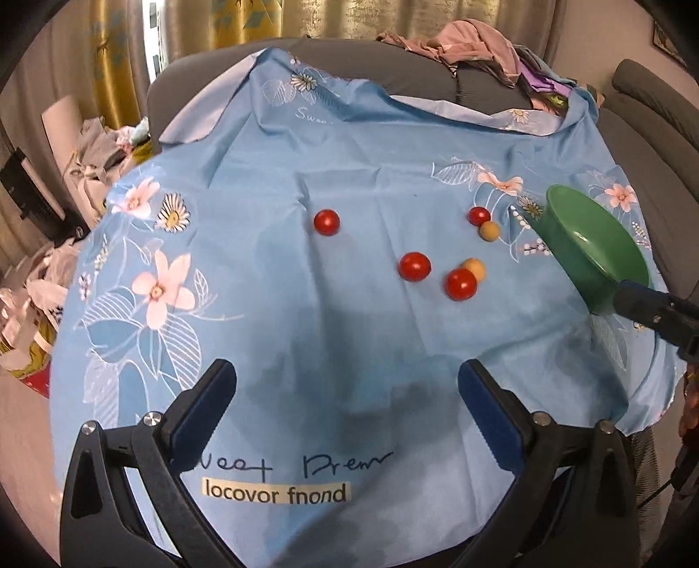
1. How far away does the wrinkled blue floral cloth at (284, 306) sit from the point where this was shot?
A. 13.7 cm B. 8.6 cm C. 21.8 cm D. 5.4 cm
C
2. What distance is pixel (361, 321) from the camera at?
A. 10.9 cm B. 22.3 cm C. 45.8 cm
B
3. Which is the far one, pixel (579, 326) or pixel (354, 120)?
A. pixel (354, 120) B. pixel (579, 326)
A
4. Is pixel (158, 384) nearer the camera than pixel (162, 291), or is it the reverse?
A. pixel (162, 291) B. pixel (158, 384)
B
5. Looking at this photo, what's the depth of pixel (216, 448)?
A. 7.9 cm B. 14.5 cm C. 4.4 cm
B
